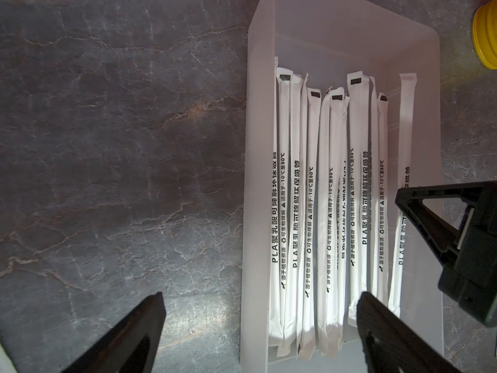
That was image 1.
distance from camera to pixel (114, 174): 159 millimeters
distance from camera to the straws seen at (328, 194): 197 millimeters
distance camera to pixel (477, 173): 292 millimeters
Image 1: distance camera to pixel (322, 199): 196 millimeters
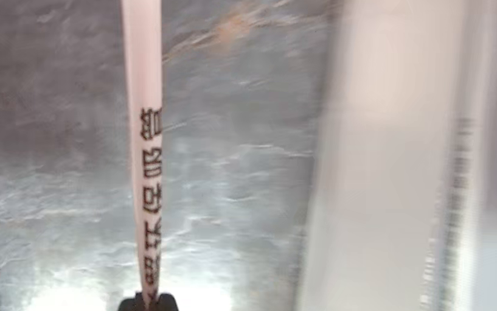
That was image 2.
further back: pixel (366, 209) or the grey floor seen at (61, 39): pixel (366, 209)
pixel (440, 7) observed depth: 134 millimeters
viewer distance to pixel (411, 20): 144 millimeters
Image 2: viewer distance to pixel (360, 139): 163 millimeters
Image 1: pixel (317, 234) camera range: 194 millimeters
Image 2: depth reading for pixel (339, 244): 172 millimeters
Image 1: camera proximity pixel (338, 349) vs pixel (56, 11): pixel (56, 11)
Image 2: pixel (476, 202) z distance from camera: 219 millimeters
